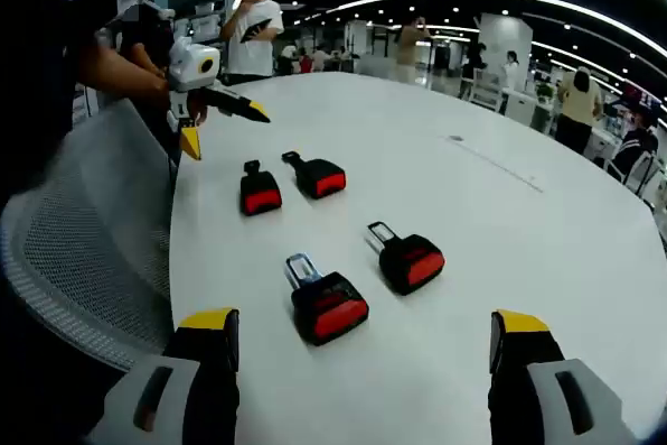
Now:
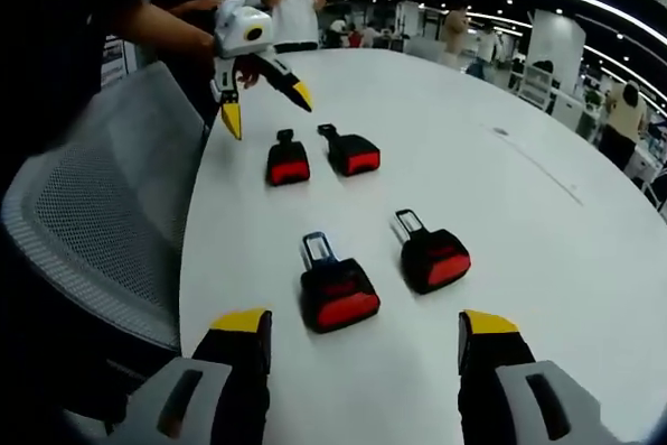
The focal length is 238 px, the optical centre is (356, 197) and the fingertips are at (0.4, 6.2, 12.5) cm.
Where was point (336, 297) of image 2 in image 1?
[327, 309]
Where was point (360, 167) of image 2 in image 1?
[328, 189]
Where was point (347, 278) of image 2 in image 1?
[335, 290]
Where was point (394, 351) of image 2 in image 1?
[390, 350]
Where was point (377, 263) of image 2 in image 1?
[359, 274]
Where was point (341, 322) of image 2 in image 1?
[336, 331]
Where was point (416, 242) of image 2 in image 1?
[391, 250]
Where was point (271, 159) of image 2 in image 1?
[243, 191]
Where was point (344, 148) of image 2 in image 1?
[310, 173]
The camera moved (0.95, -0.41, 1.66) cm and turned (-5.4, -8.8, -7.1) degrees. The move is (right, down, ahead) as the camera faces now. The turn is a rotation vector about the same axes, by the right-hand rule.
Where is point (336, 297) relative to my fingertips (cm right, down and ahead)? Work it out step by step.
In image 1: (327, 309)
Lens distortion: too large to triangulate
Depth by eye ≈ 15.6 cm
Right of the camera ≈ -1.4 cm
Down from the camera ≈ 7.0 cm
From the fingertips = (right, down, depth) - fingertips = (-1.4, 7.0, 15.6) - (0.4, 6.2, 12.5) = (-1.8, 0.8, 3.1) cm
Between the fingers? no
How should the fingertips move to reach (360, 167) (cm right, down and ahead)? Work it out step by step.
In image 1: (328, 189)
Lens distortion: small
Without the rotation = (328, 189) rotated by (5.4, 8.8, 7.1) degrees = (367, 165)
Disparity in x = 367 - 360 = 7 px, too small to triangulate
Depth by eye ≈ 29.7 cm
Right of the camera = (x - centre x) · depth / focal length = (360 - 356) · 29.7 / 238 = 0.5 cm
Down from the camera = (y - centre y) · depth / focal length = (167 - 197) · 29.7 / 238 = -3.7 cm
From the fingertips = (right, down, depth) - fingertips = (0.5, -3.7, 29.7) - (0.4, 6.2, 12.5) = (0.1, -9.9, 17.2) cm
Between the fingers? no
